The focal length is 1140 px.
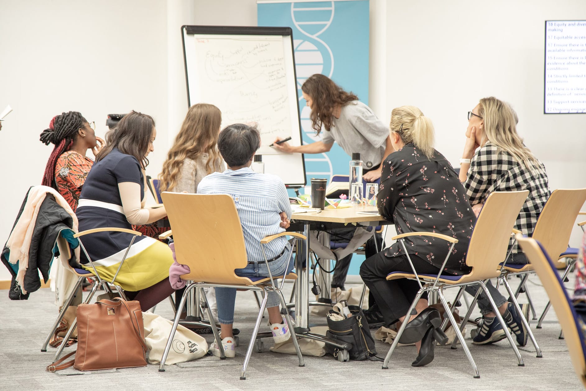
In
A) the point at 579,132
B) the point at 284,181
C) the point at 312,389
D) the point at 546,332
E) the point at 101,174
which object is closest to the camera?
the point at 312,389

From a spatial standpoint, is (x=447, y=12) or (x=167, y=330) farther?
(x=447, y=12)

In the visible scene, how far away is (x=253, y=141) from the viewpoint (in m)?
5.69

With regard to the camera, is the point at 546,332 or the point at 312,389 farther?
the point at 546,332

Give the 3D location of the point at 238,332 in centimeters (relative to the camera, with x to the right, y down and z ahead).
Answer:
(-33, 84, 700)

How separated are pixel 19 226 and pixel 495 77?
649cm

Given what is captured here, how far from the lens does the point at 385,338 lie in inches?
265

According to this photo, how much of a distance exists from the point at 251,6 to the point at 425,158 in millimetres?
5883

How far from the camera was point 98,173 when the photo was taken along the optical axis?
19.9 ft

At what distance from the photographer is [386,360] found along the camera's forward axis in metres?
5.68

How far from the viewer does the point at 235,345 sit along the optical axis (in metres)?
6.56

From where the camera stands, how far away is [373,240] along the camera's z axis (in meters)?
8.05

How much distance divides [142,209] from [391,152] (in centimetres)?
326

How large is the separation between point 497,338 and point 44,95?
5.43 m

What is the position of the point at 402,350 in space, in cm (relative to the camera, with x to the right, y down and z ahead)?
(61, 86, 633)

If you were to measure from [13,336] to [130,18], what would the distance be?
4656 millimetres

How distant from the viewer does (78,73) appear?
10.5 metres

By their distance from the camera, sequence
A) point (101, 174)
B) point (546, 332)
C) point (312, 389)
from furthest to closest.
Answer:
point (546, 332), point (101, 174), point (312, 389)

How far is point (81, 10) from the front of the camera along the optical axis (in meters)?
10.5

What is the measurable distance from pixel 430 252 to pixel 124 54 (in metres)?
5.94

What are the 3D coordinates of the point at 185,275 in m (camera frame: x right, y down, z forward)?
(-0.52, 0.38, 5.49)

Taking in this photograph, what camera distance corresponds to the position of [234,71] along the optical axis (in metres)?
9.62

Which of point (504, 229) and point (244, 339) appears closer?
point (504, 229)
